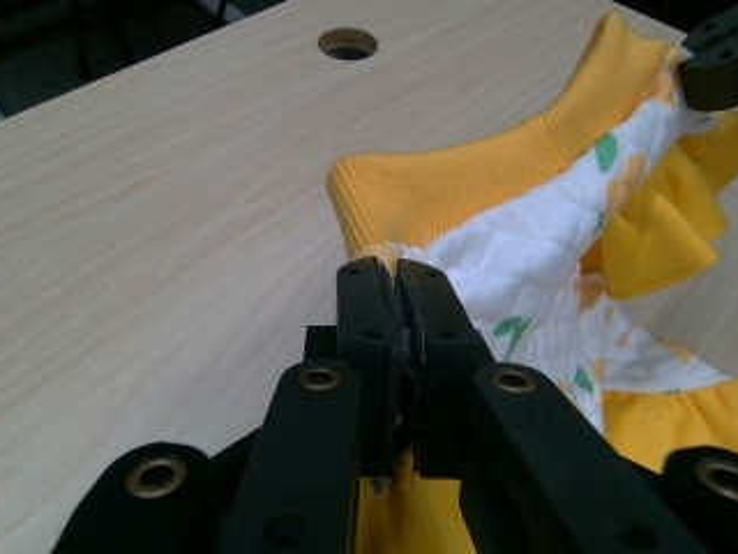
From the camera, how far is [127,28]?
1408 mm

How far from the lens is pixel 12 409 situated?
22.0cm

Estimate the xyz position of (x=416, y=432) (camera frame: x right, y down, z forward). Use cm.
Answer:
(0.7, 2.5, 8.0)

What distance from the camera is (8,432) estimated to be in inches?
8.41

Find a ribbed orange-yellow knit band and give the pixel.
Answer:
(480, 174)

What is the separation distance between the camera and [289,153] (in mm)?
331

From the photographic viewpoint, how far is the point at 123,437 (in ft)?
0.716

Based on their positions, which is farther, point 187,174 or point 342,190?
point 187,174

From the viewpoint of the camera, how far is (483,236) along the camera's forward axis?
0.358 ft

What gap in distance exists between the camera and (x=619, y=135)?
127mm

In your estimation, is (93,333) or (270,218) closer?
(93,333)

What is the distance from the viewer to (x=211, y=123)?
341 millimetres

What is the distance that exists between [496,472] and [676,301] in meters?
0.279

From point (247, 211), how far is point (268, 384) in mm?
112

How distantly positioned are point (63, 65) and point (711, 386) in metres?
1.609

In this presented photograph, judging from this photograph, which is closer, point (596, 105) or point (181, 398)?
point (596, 105)

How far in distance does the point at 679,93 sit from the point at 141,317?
24.5cm

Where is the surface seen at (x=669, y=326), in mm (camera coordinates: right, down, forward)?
(165, 27, 282)
